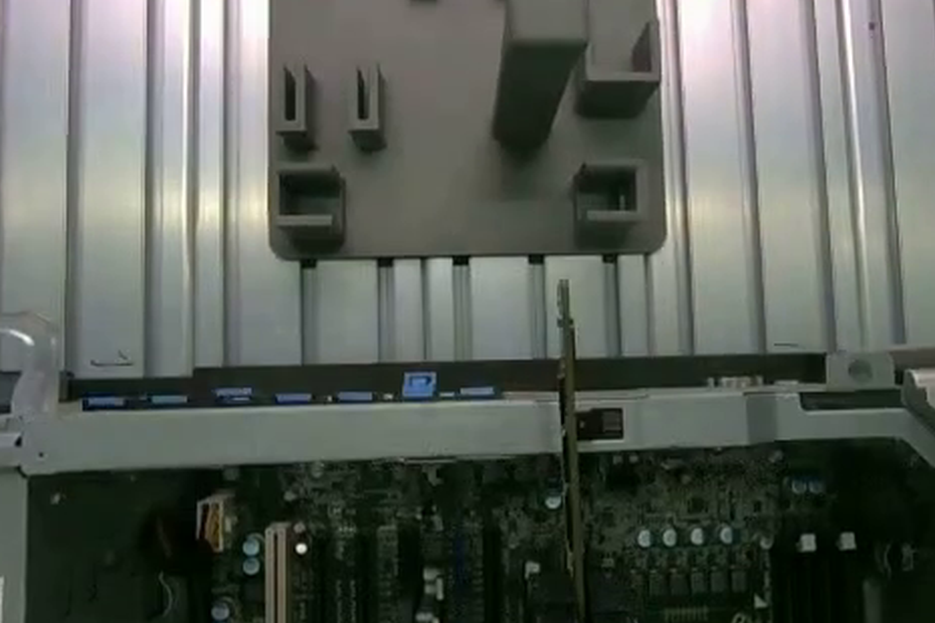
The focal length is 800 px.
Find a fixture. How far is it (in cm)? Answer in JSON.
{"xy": [463, 55], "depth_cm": 42.4}
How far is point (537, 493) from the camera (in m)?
0.40
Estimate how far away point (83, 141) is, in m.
0.41
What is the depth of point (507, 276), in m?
0.42
